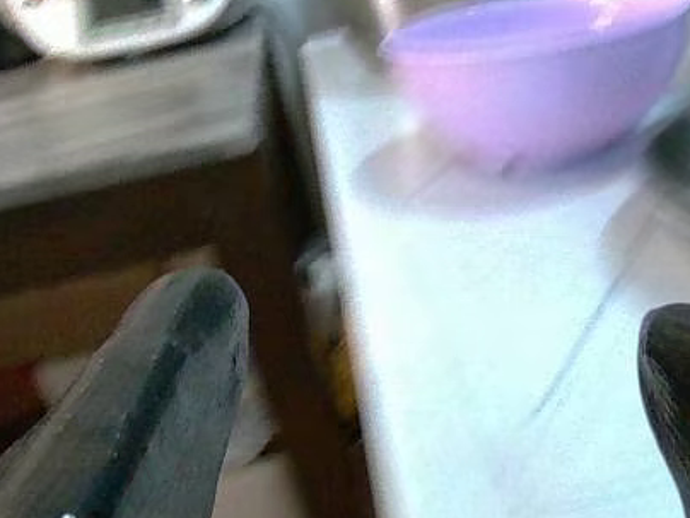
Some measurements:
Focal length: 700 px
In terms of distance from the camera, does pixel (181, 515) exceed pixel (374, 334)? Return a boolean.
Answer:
false
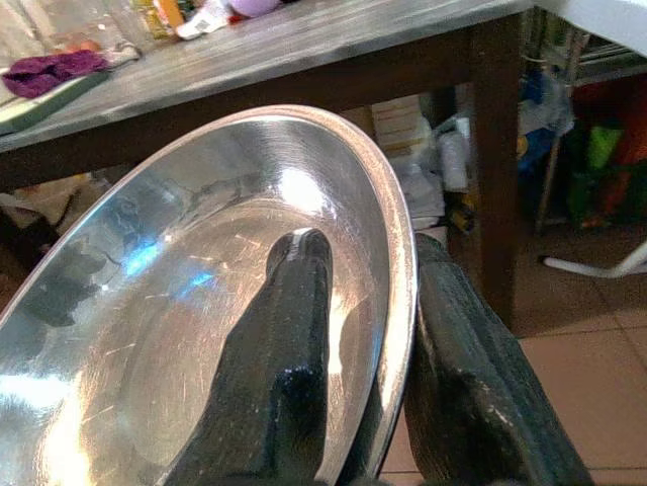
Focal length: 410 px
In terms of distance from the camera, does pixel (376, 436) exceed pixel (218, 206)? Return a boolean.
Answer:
false
